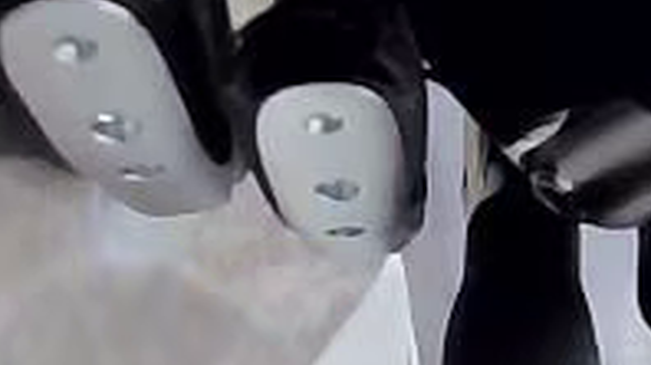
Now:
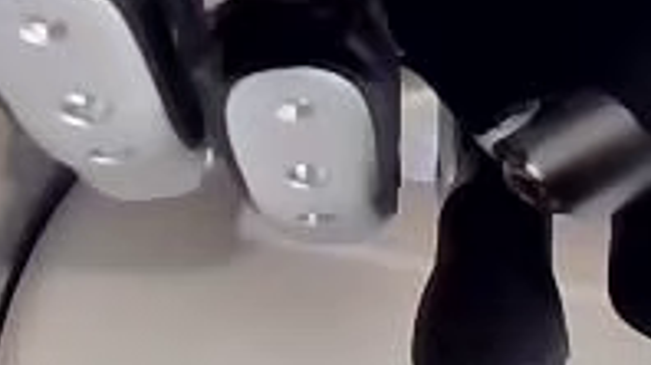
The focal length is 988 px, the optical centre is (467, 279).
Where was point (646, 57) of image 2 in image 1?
on the gripper
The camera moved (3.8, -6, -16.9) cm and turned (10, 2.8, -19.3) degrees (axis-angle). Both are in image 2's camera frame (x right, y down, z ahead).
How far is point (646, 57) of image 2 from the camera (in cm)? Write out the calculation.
Match in image 1: it moves with the camera, so can't triangulate
Depth by eye ≈ 7.3 cm
